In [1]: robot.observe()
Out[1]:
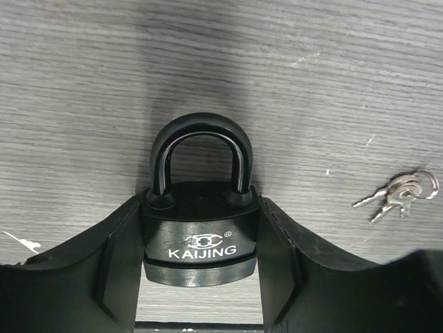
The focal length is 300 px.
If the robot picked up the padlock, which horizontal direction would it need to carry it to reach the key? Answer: right
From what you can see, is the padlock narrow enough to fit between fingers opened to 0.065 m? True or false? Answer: True.
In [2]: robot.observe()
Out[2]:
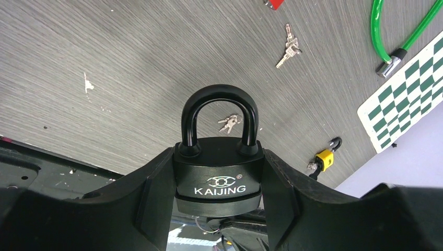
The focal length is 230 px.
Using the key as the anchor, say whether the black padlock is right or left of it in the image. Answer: left
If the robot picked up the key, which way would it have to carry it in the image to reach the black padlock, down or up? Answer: down
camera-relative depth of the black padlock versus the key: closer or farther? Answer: closer
